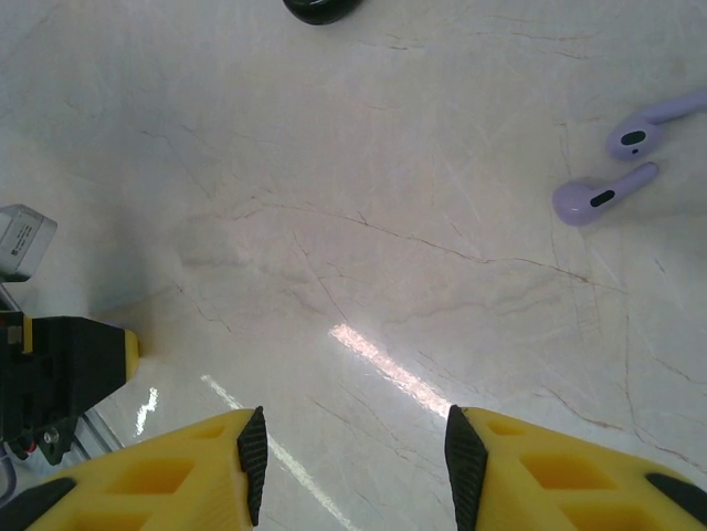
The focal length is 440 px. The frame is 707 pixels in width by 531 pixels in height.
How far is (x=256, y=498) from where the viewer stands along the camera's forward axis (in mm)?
86

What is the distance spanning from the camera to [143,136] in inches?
11.85

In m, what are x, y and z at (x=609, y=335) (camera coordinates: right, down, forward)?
(0.095, 0.025, 0.157)

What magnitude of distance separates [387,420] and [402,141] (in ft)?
0.432

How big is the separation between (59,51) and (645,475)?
46.0 centimetres

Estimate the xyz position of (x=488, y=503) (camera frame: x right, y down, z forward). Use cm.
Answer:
(2.2, 3.7, 6.7)

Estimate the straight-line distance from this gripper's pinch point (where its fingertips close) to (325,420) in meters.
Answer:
0.145

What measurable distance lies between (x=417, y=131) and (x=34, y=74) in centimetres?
37.9

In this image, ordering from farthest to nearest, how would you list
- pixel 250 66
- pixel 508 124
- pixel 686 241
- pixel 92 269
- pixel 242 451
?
pixel 92 269 > pixel 250 66 > pixel 508 124 > pixel 686 241 > pixel 242 451

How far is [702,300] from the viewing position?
0.142m

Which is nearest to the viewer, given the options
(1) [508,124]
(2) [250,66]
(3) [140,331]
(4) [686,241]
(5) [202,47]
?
(4) [686,241]

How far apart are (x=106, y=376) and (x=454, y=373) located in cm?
22.2

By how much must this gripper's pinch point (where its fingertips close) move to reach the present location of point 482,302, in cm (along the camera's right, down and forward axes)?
(5.4, -2.0, 8.8)

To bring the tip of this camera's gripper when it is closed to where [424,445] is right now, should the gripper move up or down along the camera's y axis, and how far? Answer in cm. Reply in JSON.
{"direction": "down", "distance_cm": 4.7}

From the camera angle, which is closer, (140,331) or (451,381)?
(451,381)

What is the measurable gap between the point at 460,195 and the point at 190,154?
0.179 m

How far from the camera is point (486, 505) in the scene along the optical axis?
0.068 metres

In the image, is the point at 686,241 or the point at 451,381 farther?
the point at 451,381

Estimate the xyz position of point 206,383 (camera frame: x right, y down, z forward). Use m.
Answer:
(-0.092, 0.075, 0.280)

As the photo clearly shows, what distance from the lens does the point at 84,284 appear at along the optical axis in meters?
0.357

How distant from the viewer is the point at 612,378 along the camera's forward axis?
6.18 inches

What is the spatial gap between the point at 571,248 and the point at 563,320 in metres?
0.027

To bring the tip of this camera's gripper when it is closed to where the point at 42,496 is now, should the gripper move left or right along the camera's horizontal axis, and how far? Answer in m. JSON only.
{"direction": "left", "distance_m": 0.043}

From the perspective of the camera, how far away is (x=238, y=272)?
25.8cm

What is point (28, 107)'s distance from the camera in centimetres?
39.4

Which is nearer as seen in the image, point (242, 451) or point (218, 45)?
point (242, 451)

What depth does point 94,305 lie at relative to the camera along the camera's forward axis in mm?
350
